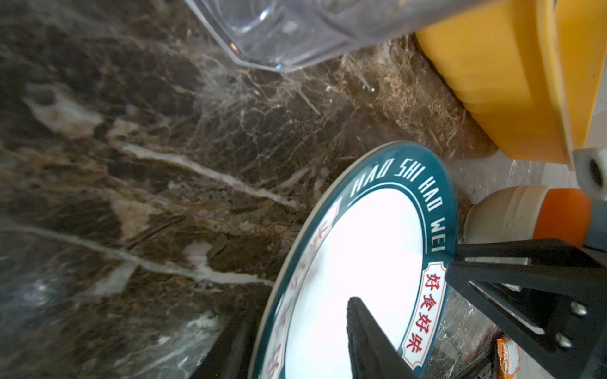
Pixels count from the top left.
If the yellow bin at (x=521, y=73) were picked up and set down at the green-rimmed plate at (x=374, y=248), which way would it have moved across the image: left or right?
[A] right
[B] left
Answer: [B]
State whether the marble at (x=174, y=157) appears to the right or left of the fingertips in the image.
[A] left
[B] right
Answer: [A]
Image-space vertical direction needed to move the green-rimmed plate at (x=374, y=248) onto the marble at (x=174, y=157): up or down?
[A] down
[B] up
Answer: [B]
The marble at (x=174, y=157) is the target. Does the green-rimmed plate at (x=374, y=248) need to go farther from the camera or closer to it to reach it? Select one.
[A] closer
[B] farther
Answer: [A]
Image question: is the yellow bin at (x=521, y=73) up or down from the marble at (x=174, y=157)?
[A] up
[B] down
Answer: [A]
